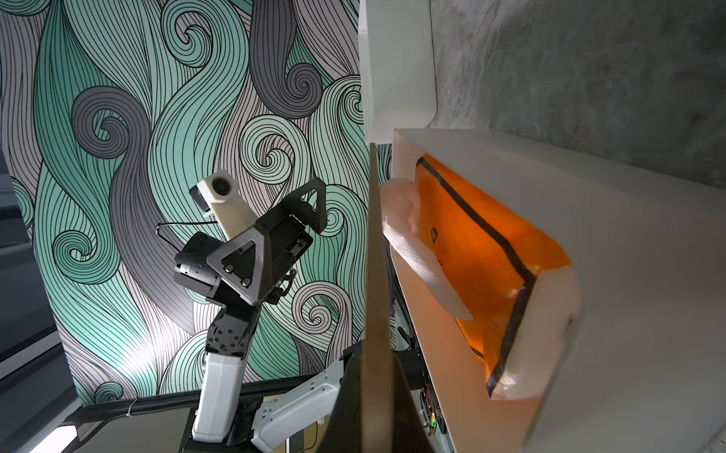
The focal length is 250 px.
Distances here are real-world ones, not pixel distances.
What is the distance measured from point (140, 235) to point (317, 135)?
0.547 metres

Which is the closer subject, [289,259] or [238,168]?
[289,259]

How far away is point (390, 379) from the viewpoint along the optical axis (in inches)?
2.48

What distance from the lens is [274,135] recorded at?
0.685m

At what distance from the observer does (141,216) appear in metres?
0.682

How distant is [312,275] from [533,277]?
724 mm

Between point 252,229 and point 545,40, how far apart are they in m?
0.264

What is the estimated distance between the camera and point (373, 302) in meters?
0.075

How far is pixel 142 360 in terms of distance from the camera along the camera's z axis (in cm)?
76.2

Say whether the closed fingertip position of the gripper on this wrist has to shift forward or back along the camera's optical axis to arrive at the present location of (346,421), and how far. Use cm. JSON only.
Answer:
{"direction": "back", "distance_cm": 3.1}

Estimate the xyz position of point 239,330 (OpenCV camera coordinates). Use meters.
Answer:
(-0.192, 0.148, 0.376)

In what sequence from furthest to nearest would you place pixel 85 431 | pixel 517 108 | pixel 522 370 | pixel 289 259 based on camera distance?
pixel 85 431, pixel 289 259, pixel 517 108, pixel 522 370

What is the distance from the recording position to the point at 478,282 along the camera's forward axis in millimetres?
126

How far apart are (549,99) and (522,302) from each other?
127 mm

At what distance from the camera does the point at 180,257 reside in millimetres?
343

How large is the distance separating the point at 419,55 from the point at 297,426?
0.597m

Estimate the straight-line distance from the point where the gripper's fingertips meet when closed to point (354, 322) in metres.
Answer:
0.765

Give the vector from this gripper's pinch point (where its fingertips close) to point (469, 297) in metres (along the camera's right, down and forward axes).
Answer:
(0.051, -0.015, 0.038)

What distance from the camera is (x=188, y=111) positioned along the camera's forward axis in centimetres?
64.8

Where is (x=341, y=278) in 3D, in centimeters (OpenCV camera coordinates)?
(-8.5, 15.8, 78.5)

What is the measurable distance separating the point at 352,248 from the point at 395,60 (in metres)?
0.510

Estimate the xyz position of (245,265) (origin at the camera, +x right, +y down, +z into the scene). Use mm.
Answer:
(-133, 42, 275)

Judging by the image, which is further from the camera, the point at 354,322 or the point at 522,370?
the point at 354,322

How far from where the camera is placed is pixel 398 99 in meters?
0.355

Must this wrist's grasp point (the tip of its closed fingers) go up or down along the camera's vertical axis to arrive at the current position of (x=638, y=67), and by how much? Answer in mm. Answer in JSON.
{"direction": "up", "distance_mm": 115}

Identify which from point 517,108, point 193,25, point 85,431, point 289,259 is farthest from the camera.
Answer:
point 85,431

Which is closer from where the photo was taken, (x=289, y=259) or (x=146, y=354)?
(x=289, y=259)
